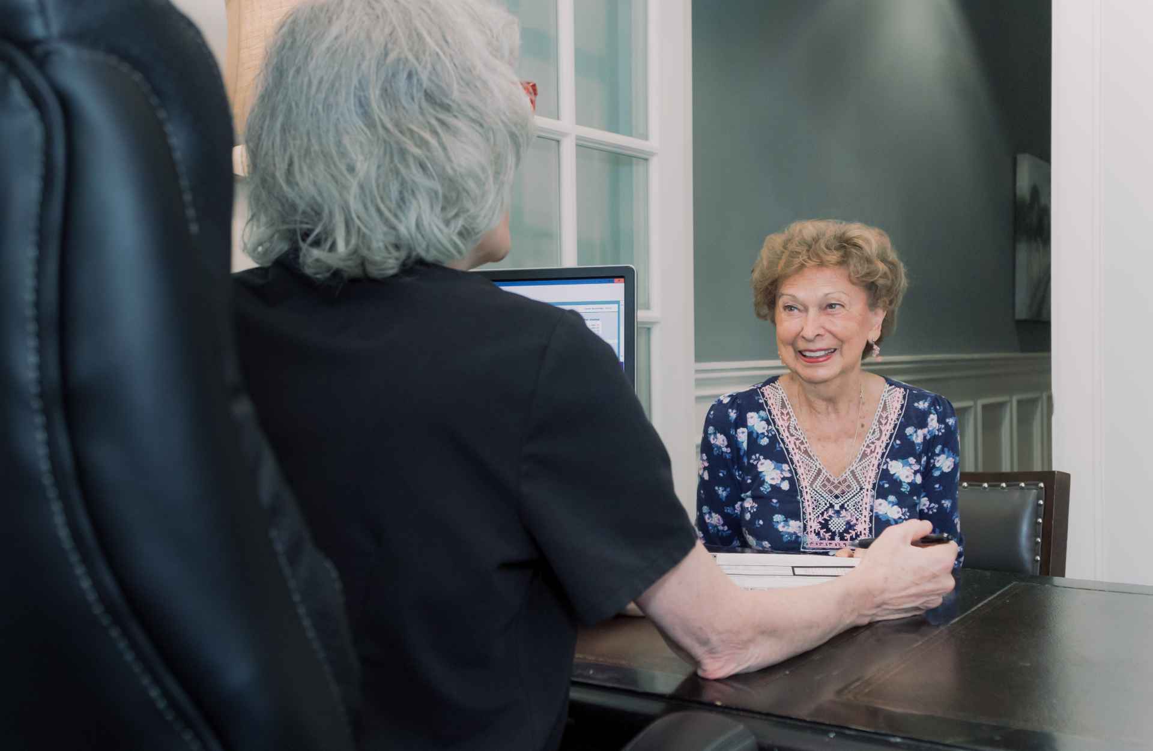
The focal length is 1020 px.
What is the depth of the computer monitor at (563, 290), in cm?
155.0
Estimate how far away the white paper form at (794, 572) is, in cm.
133.8
